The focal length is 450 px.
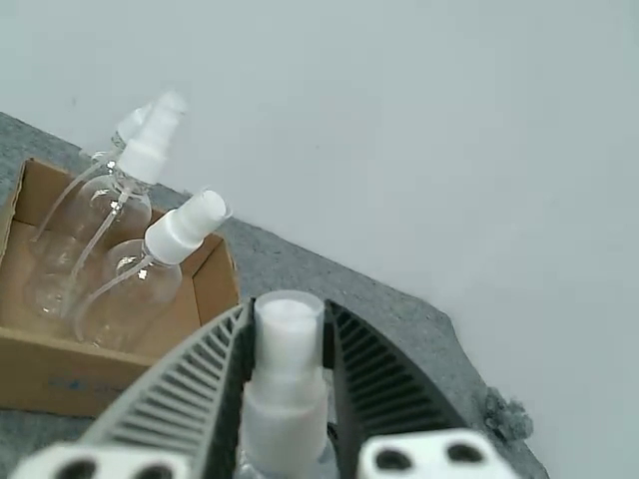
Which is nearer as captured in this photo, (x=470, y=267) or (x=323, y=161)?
(x=323, y=161)

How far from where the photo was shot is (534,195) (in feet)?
2.31

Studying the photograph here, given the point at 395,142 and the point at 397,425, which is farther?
the point at 395,142

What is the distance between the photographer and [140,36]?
40.9 cm

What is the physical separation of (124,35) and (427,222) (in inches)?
18.00

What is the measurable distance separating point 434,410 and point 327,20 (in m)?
0.44

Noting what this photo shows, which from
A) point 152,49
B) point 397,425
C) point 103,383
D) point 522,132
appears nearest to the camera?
point 397,425

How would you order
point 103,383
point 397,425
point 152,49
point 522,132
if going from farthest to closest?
1. point 522,132
2. point 152,49
3. point 103,383
4. point 397,425

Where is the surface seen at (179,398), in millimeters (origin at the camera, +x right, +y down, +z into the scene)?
(-26, 30, 86)

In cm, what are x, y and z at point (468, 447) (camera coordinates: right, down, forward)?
(2.4, 3.3, 7.2)

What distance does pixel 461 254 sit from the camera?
2.454ft

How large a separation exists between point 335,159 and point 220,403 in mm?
486

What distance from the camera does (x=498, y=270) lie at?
73.5cm

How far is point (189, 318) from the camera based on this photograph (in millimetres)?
362

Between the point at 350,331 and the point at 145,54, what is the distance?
0.40 m

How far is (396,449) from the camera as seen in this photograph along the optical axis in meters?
0.07

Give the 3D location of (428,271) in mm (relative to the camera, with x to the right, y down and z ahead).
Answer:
(187, 47, 753)

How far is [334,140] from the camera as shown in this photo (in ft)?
1.76

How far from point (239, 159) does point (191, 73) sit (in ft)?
0.35

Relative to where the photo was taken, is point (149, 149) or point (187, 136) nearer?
point (149, 149)

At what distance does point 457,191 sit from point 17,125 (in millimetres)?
533

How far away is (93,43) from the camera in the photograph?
403mm

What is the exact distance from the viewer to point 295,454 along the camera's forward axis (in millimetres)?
132
